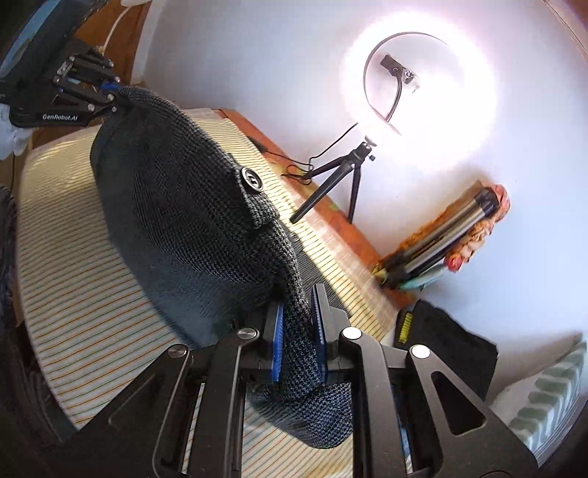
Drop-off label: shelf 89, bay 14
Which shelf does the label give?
The label gives shelf 89.
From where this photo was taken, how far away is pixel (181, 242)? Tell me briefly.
The depth of pixel (181, 242) is 12.8cm.
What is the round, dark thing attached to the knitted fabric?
It is a button.
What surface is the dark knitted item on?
A yellowish striped cloth
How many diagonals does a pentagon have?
A pentagon has five diagonals.
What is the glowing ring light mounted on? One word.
Tripod
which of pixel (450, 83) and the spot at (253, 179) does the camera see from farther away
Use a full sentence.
Of pixel (450, 83) and the spot at (253, 179), the camera is farther from pixel (450, 83).
